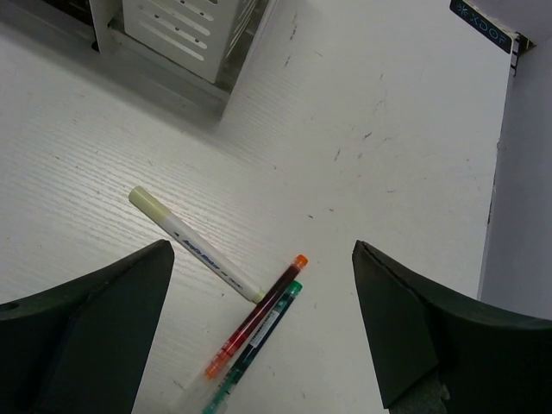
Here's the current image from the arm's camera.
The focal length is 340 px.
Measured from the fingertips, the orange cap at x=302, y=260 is 0.125 m away.
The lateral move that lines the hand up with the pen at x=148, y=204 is 0.086 m to the left.
